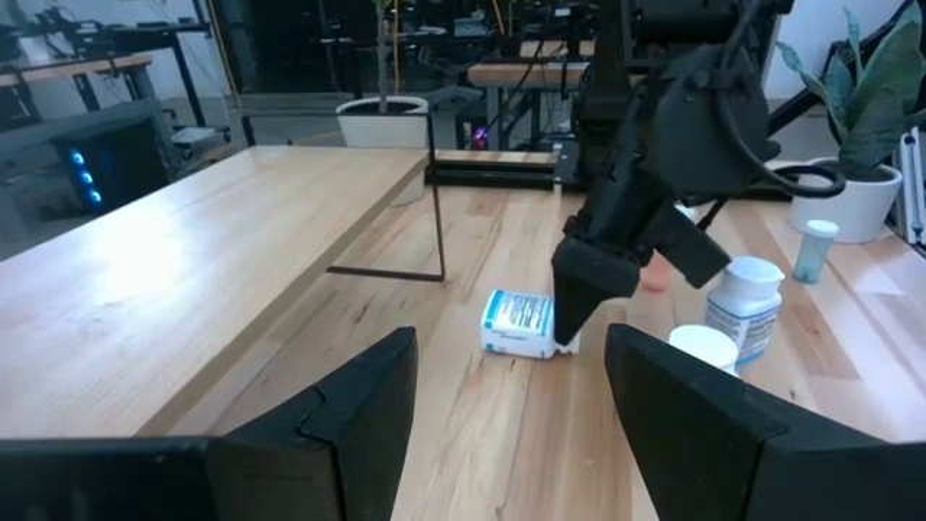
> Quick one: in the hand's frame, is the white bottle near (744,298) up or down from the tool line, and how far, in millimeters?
It's 90 millimeters down.
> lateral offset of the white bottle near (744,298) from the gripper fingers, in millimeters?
Roughly 201 millimeters right.
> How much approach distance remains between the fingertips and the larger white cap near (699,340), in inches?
I'd say 6.3 inches.
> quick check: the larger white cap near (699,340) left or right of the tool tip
Hmm, right.
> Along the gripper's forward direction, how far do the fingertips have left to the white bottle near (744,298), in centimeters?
About 23.0 centimeters, forward only.
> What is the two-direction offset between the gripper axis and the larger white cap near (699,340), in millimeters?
Shift 134 millimeters right and 88 millimeters down.
